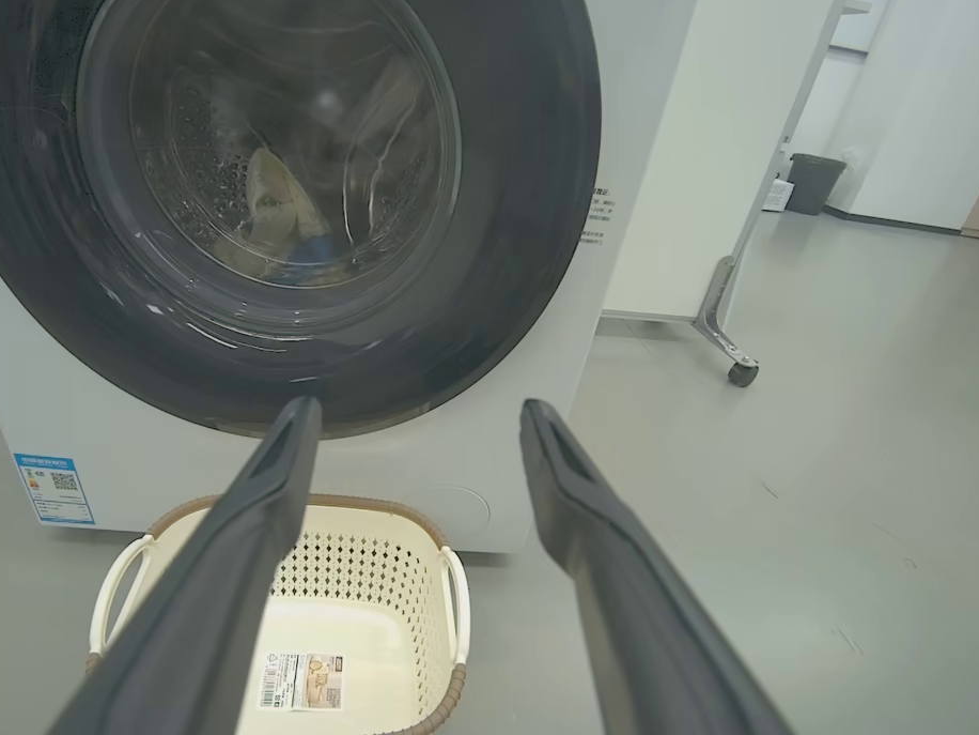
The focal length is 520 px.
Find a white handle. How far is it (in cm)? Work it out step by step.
Pixel: (459, 621)
Edge pixels: (453, 551), (464, 662)
Apparent size = sqrt((464 - 453)^2 + (662 - 551)^2) = 112 px
True size ≈ 9.2 cm
Depth = focal length * true size / apparent size = 520 * 9.2 / 112 = 42.7 cm
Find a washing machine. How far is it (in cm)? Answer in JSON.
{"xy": [278, 169], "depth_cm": 50.4}
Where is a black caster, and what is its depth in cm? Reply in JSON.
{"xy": [744, 372], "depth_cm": 112.2}
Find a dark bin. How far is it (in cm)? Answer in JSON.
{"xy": [816, 171], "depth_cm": 295.2}
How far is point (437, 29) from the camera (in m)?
0.366
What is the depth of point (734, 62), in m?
0.979
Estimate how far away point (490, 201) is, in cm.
40.7
